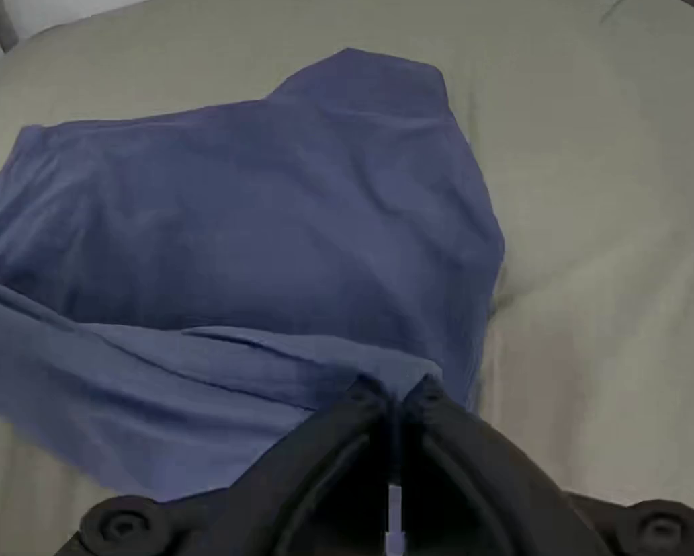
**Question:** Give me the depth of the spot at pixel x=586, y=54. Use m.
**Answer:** It's about 0.340 m away.

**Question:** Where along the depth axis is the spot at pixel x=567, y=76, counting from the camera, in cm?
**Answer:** About 32.4 cm.

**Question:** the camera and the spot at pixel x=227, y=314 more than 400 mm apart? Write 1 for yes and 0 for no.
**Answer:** 0

